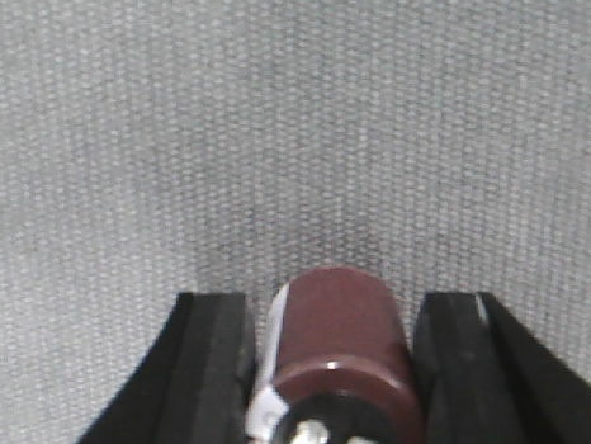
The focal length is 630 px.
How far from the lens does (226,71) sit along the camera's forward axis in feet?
0.391

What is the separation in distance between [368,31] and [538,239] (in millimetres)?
55

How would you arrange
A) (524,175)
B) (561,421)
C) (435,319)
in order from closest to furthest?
(561,421), (435,319), (524,175)

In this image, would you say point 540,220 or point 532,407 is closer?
point 532,407

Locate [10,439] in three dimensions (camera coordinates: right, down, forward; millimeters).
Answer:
(-62, 47, 146)

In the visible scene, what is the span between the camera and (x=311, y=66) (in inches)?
4.68

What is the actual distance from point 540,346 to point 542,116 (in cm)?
5.2

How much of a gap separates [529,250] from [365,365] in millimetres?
55

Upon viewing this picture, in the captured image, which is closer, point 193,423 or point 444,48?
point 193,423

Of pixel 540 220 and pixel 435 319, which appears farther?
pixel 540 220

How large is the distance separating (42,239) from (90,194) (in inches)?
0.55

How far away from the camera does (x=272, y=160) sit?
124 millimetres

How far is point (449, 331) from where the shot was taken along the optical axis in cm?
9.9

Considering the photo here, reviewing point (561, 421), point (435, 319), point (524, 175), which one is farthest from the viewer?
point (524, 175)

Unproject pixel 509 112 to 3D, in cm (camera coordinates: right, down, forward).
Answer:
(4.2, -2.2, 12.1)

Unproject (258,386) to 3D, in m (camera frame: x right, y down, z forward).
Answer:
(-0.005, 0.024, 0.095)

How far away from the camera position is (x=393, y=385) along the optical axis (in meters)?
0.092

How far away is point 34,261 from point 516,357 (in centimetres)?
9.6

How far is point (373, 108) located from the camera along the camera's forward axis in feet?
0.398

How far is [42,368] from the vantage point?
0.140 meters

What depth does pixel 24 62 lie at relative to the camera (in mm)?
121

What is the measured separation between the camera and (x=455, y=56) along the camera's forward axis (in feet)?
0.391
